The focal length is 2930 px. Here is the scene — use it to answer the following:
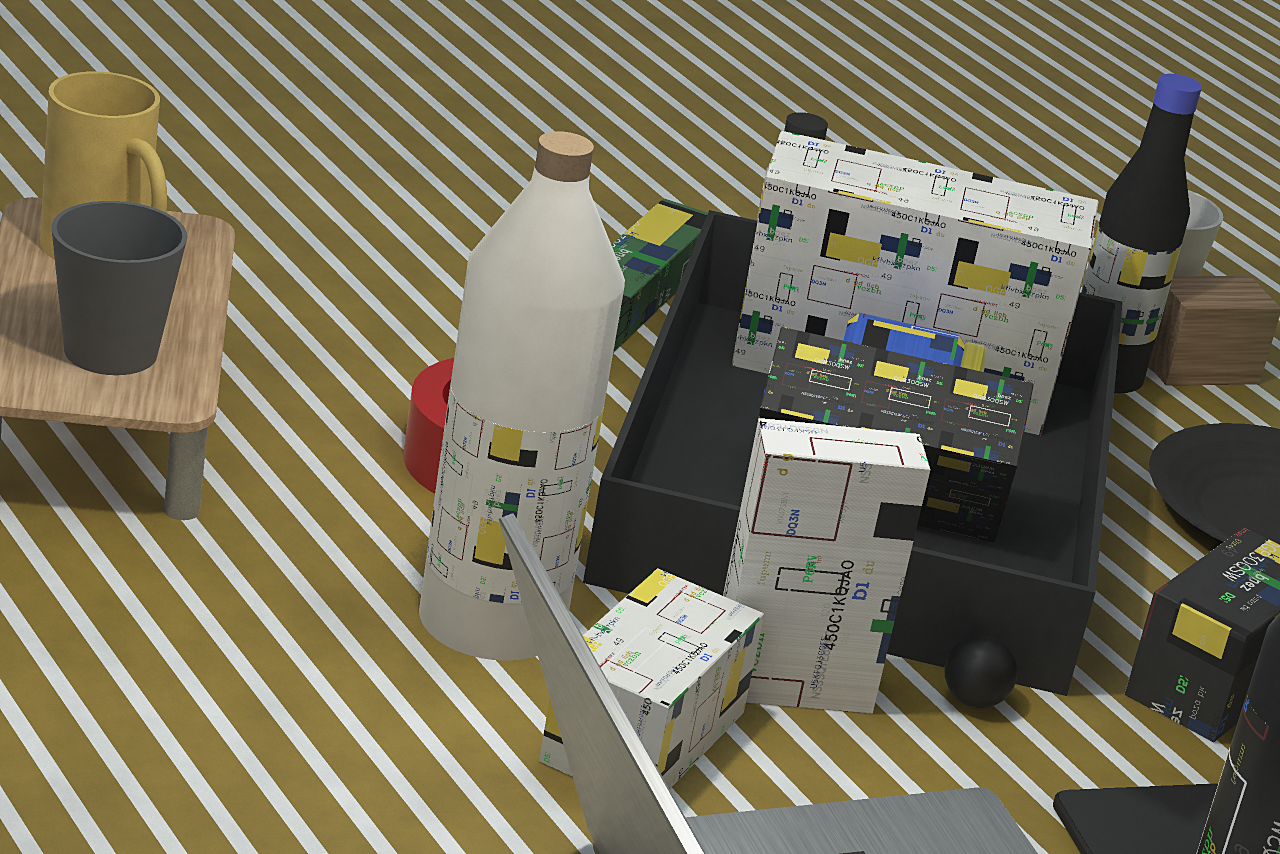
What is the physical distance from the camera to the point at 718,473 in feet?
6.300

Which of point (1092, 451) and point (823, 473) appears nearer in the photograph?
point (823, 473)

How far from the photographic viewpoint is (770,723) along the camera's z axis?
66.51 inches

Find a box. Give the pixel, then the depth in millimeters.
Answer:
[1208, 635], 1720 millimeters

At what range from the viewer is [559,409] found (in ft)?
5.322

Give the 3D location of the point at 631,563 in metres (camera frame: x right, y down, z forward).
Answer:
(-0.005, 0.083, 1.774)

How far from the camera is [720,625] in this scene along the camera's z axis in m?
1.640

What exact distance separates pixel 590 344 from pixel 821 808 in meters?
0.284

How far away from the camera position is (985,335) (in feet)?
6.542

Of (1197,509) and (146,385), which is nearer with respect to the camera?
(146,385)

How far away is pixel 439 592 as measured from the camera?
1.697m

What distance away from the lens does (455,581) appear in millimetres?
1684

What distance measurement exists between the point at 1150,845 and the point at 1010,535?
32.6 centimetres

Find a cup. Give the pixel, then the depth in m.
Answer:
(115, 282), 1.717 m

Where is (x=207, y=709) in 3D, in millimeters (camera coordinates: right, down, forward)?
(-239, 156, 1618)

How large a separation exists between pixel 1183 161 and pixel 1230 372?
0.603 feet

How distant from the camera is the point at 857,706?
1.709 metres

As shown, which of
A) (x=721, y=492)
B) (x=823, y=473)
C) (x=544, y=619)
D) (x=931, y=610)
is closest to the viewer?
(x=544, y=619)

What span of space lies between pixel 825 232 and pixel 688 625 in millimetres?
425
